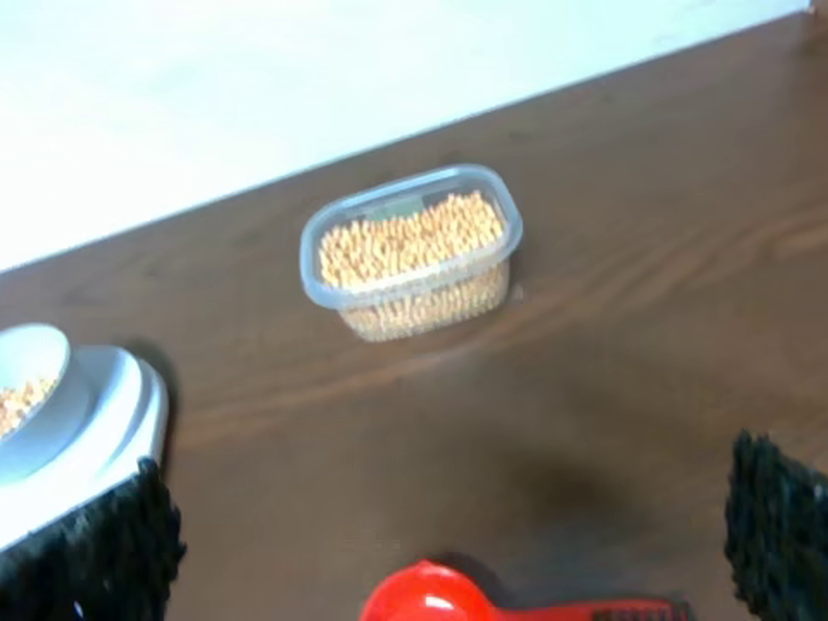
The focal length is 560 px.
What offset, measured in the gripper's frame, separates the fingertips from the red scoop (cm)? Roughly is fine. left by 0 cm, then down by 17 cm, then forward by 12 cm
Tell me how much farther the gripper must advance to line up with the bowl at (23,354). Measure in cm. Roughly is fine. 29 cm
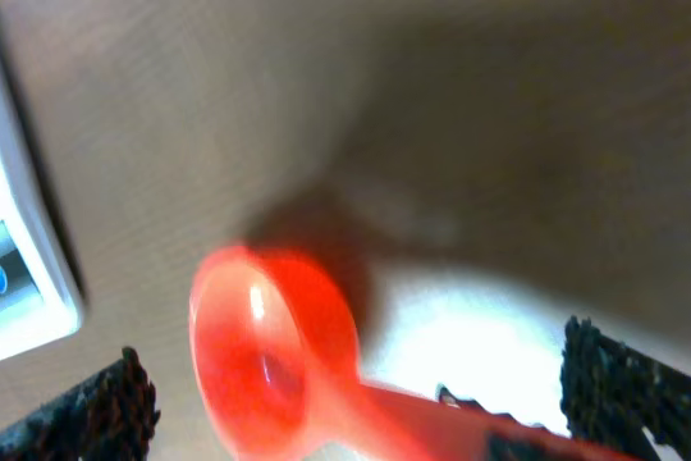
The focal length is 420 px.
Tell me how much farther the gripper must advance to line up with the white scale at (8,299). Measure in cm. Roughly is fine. 10 cm
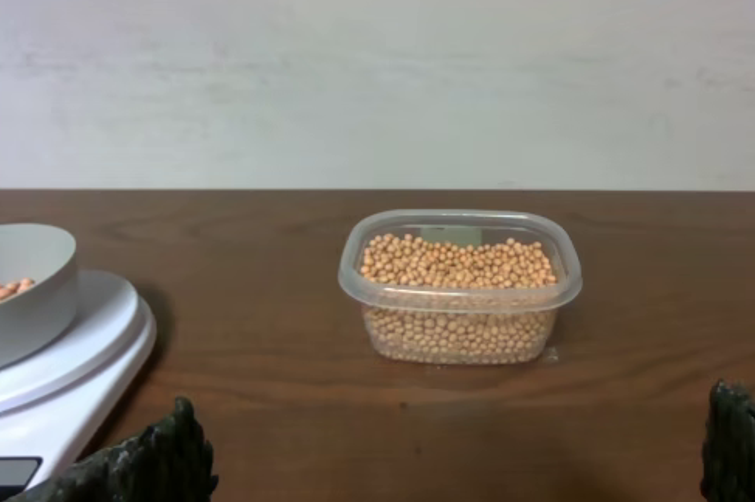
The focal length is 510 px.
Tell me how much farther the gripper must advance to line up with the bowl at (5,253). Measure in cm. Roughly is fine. 24 cm
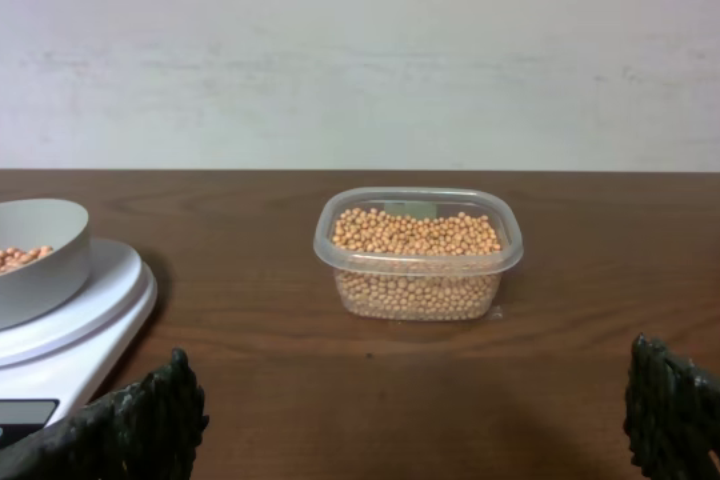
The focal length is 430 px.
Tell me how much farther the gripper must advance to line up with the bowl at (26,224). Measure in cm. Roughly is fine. 24 cm
